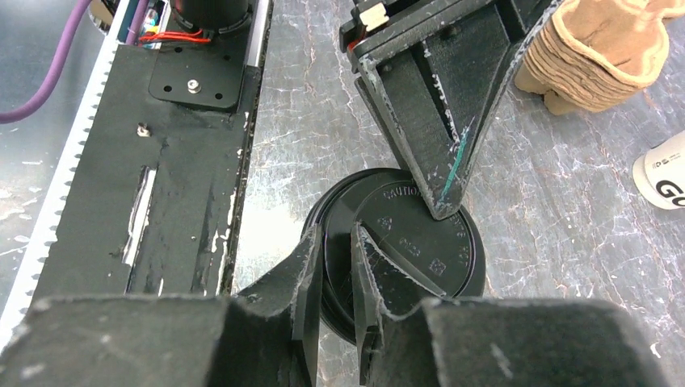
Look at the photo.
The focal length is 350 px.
**sideways offset the black lid vs gripper
Report lengths in centimetres.**
4.3 to the right

**sideways offset the cup vs gripper
Report lengths in centimetres.**
30.3 to the right

**How much reach is still needed along the approach axis to get level with the cup (centimetres)?**
14.7

